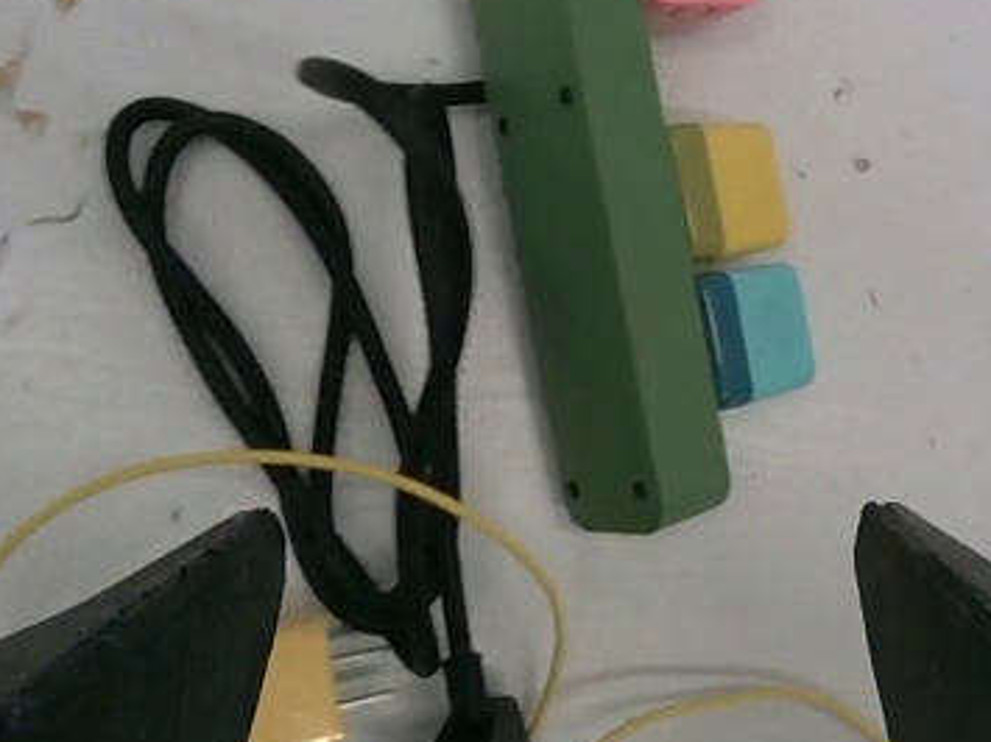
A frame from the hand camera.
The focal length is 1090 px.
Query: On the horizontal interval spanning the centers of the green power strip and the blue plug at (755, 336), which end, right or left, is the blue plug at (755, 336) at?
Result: right
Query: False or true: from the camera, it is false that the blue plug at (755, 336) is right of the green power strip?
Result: false
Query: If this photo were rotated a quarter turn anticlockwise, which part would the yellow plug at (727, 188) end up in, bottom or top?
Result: top
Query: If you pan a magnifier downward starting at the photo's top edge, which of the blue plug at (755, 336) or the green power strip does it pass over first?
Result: the green power strip
